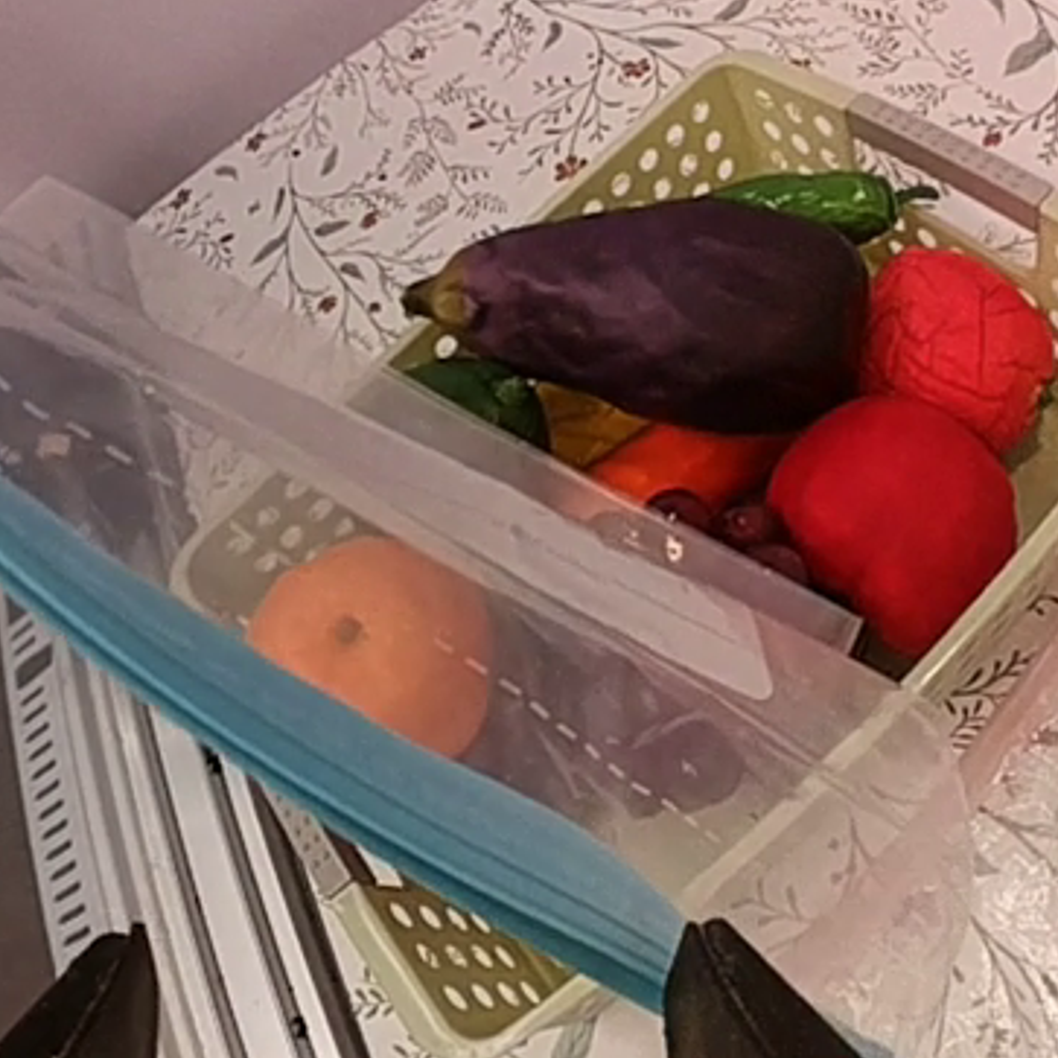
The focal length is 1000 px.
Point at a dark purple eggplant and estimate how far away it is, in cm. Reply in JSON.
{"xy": [706, 313], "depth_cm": 27.3}
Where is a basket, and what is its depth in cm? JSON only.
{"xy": [467, 989], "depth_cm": 24.1}
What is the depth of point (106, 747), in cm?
43.7
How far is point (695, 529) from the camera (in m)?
0.257
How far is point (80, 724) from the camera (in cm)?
45.3
